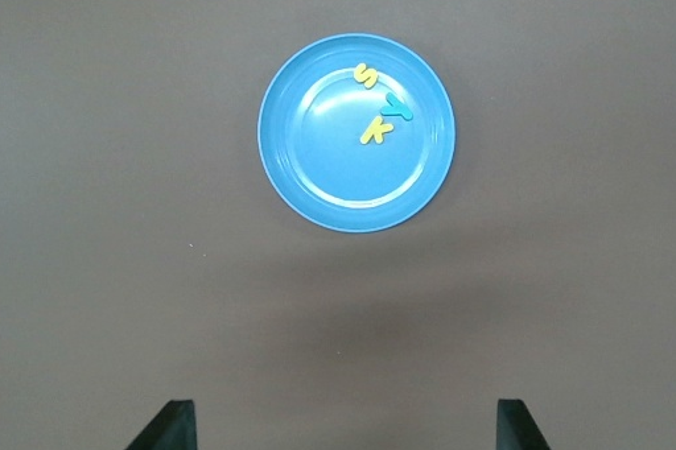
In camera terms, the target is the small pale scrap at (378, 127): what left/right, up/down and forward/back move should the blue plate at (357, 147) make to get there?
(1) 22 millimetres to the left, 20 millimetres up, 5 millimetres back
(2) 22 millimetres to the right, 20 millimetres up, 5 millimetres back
(2) 22 millimetres to the right, 20 millimetres up, 5 millimetres back

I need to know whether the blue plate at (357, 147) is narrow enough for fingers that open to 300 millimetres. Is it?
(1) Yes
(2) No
(1) Yes

